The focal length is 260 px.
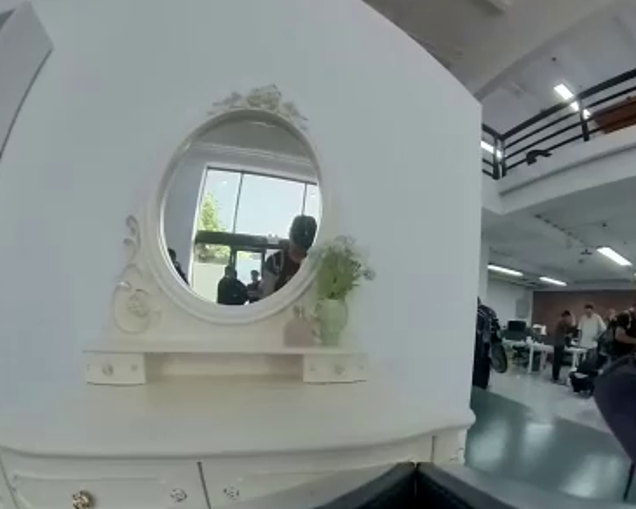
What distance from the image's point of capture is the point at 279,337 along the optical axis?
2.401ft

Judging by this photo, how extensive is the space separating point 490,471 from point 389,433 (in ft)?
5.18

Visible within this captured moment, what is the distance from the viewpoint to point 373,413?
0.42 m

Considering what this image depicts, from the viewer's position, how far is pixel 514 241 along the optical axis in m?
3.95

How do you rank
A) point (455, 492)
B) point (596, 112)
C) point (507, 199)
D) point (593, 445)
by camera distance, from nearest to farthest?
1. point (455, 492)
2. point (593, 445)
3. point (596, 112)
4. point (507, 199)

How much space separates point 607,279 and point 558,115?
390.1 cm

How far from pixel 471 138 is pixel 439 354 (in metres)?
1.01

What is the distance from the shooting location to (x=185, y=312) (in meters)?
0.72

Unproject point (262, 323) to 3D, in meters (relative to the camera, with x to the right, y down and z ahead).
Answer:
(-0.160, 0.184, 0.742)

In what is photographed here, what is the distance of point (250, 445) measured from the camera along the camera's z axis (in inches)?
12.48

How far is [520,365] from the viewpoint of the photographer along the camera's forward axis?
3.92m

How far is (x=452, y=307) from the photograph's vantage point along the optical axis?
0.90 m

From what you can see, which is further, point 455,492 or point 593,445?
point 593,445

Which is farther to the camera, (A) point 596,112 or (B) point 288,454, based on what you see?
(A) point 596,112

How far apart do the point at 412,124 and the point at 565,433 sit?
2.76 meters

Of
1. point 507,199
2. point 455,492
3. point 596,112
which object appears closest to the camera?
point 455,492

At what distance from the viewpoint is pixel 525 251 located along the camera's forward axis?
13.630 feet

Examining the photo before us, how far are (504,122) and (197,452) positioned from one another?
18.836ft

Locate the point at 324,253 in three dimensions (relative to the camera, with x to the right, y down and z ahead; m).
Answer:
(0.018, -0.003, 0.732)

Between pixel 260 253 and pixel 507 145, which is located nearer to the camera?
pixel 260 253

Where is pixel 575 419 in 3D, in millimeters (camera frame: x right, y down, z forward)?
(2640, 1630, 1475)

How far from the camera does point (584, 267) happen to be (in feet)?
12.02

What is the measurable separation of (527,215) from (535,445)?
3.01 metres
